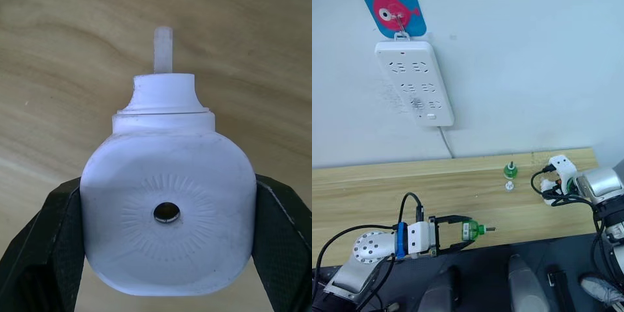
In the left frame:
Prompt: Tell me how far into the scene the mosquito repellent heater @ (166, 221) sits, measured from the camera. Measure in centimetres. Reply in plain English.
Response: 8.6 cm from the camera.

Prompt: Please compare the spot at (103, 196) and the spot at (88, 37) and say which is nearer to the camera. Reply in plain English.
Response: The spot at (103, 196) is the nearer one.

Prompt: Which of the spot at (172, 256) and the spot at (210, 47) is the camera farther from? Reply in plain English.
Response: The spot at (210, 47) sits farther back.

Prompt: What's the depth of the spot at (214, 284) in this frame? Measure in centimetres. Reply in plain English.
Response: About 8.7 cm.

